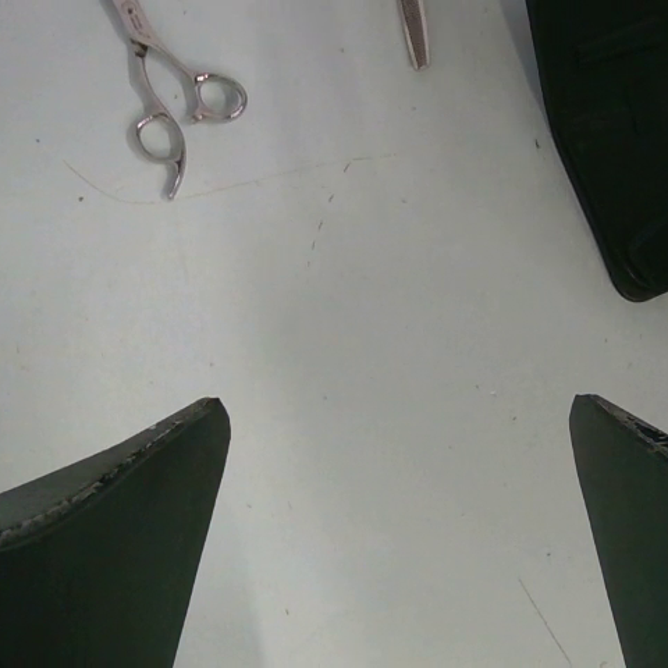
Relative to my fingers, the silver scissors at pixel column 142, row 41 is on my left.
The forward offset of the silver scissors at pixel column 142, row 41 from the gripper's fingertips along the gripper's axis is 22.7 centimeters.
